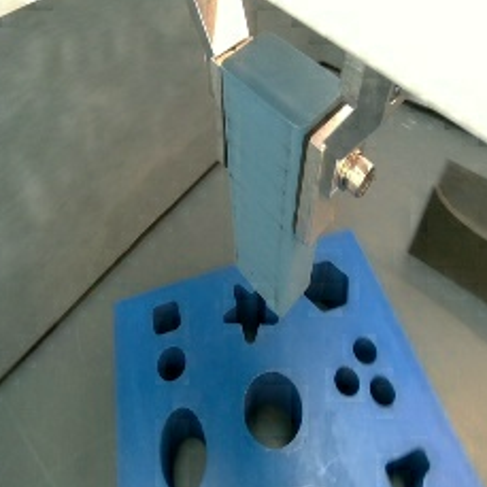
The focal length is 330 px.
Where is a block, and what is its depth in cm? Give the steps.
Position in the image: (326, 411)
Edge pixels: (118, 376), (424, 376)
Apparent size = 424 − 118 = 306 px
Actual size ≈ 23.5 cm
Distance = focal length × actual size ÷ apparent size = 330 × 23.5 ÷ 306 = 25.3 cm
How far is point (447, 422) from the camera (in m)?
0.236
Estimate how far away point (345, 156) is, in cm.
11.1
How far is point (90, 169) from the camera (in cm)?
35.7
